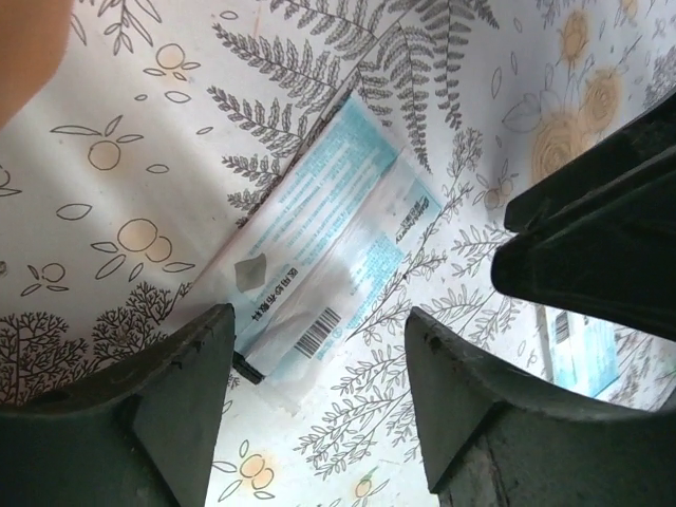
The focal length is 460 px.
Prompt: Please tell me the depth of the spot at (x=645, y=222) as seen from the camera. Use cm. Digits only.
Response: 10.9

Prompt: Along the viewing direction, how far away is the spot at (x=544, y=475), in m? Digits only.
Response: 0.057

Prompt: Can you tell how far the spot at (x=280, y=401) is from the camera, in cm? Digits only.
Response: 16.9

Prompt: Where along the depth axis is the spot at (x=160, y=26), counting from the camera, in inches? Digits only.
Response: 5.0

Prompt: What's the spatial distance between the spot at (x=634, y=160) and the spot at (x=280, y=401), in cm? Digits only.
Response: 16.5

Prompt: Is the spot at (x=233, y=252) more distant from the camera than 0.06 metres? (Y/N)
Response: Y

